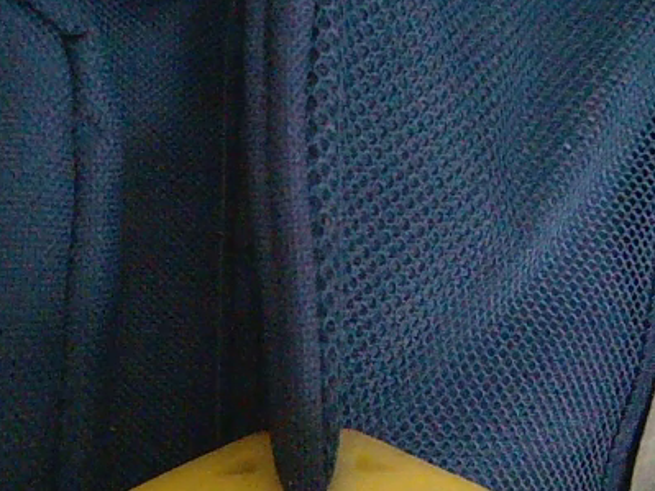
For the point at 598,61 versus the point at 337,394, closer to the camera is the point at 337,394.
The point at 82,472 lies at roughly 10.1 centimetres from the camera.
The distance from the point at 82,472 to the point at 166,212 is 4.4 centimetres.
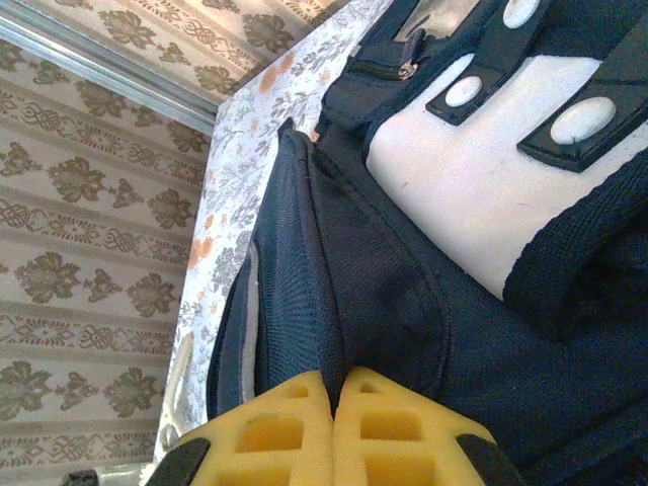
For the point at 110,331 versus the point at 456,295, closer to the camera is the point at 456,295.
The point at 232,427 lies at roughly 6.7 centimetres from the camera.
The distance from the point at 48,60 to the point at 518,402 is 69.9 centimetres.
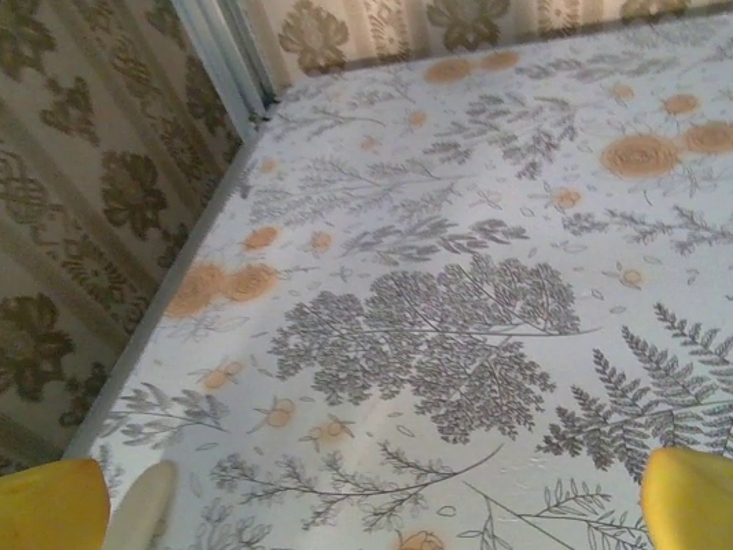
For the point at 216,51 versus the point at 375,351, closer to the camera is the point at 375,351.
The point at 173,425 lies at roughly 27.0 centimetres from the camera.
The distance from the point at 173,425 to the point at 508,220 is 21.2 centimetres.
